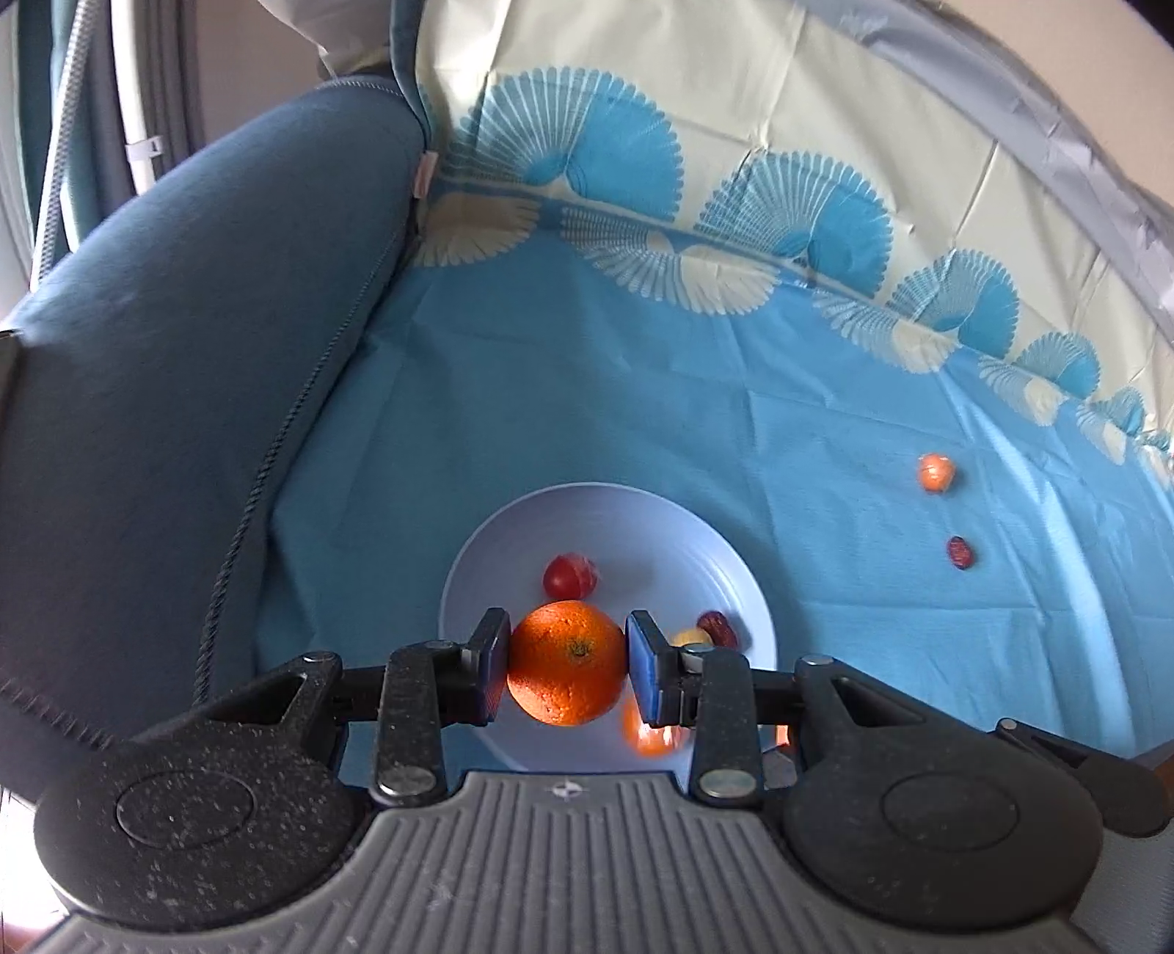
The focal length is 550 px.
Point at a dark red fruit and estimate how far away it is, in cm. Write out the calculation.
Position in the image: (572, 577)
Edge pixels: (543, 576), (597, 576)
Apparent size = 597 - 543 = 54 px
Physical size ≈ 3.1 cm
Distance = focal length × physical size / apparent size = 550 × 3.1 / 54 = 31.6 cm
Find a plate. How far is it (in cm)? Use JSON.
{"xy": [658, 558], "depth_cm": 34.1}
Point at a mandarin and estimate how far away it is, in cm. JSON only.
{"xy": [569, 654], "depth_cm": 13.4}
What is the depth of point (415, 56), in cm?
43.3
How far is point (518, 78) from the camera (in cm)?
44.9
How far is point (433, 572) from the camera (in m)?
0.31
